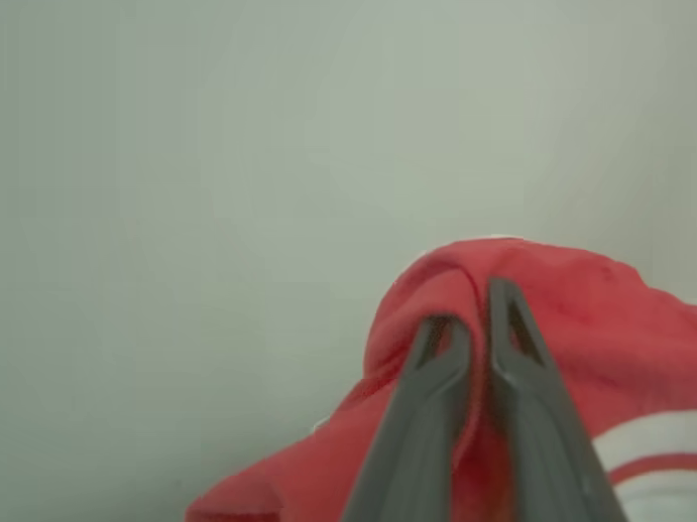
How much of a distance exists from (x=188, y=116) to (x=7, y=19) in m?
0.127

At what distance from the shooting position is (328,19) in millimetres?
471

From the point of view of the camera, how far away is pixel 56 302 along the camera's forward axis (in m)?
0.458

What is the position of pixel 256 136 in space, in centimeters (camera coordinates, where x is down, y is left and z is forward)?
(-11.5, 8.1, 48.3)

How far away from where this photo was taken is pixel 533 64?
0.585m

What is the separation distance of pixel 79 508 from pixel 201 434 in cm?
12.6

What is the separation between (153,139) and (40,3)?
113mm

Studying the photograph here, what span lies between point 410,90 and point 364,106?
0.057 m

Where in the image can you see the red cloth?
(600, 330)

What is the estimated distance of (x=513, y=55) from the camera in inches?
22.50

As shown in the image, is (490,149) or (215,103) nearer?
(215,103)

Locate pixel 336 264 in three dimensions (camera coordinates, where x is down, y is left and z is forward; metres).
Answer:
(0.004, 0.011, 0.574)

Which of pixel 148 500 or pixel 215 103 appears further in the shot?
pixel 148 500

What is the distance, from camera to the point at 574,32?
0.594 metres

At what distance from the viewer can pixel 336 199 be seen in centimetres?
54.4

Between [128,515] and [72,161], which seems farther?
[128,515]

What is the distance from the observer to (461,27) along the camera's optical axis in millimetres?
533

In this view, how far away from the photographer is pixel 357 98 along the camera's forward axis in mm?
514
